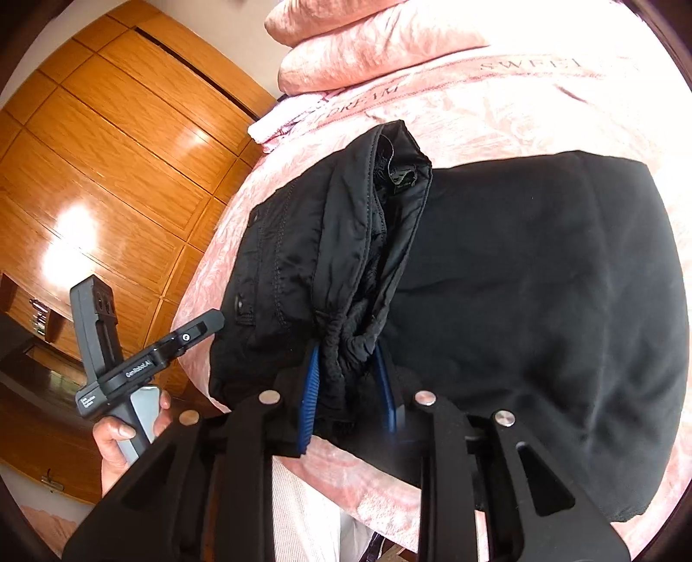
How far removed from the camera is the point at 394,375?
8.7cm

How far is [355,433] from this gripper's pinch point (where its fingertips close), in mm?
52

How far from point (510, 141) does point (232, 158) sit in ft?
6.482

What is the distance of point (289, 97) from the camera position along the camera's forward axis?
0.676m

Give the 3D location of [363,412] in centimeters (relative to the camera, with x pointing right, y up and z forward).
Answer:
(0.9, -7.4, 13.9)

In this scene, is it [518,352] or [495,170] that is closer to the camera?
[518,352]

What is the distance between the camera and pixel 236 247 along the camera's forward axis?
497mm

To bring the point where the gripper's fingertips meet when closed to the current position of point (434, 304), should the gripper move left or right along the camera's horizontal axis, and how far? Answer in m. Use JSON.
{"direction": "right", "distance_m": 0.044}

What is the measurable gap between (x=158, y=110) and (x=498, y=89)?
203.6cm

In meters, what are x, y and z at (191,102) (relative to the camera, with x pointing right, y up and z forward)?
(-1.159, 1.351, 1.368)

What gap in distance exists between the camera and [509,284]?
111 mm

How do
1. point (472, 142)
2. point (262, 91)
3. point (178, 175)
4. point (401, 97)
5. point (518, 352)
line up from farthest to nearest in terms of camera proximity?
point (262, 91) > point (178, 175) > point (401, 97) > point (472, 142) > point (518, 352)

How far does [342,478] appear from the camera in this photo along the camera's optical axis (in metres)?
0.162

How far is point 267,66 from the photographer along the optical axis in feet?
5.254

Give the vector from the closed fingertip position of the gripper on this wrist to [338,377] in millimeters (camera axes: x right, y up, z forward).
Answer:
(-5, -7, -11)

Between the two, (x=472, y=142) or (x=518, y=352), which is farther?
(x=472, y=142)

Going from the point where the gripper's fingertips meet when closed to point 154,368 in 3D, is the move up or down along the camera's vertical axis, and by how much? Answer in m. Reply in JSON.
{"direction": "down", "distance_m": 0.024}

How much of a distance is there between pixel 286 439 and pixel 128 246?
1.724m

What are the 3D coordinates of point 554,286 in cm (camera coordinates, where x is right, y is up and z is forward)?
(9.5, -0.1, 9.5)

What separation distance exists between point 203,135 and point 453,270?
6.723 ft

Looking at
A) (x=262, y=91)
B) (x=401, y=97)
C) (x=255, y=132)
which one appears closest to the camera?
(x=401, y=97)

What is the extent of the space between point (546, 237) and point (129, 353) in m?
1.832

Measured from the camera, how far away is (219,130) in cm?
158.1

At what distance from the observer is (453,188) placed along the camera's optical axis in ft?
0.482

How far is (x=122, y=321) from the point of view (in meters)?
1.142

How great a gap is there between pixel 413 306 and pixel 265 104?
242.4 cm
